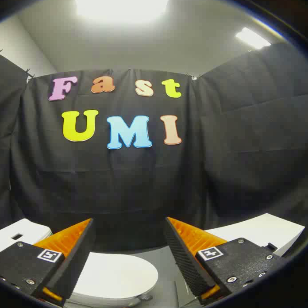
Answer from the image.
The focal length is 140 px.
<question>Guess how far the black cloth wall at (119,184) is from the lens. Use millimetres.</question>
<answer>1057 millimetres</answer>
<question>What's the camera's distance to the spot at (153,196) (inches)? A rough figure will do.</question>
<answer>44 inches</answer>
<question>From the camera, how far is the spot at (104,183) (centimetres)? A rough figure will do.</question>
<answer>103 centimetres</answer>
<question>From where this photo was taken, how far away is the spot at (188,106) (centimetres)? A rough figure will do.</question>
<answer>141 centimetres</answer>
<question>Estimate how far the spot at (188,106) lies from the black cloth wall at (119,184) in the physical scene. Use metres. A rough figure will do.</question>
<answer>1.10 metres</answer>
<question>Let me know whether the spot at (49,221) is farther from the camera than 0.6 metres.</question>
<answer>yes</answer>
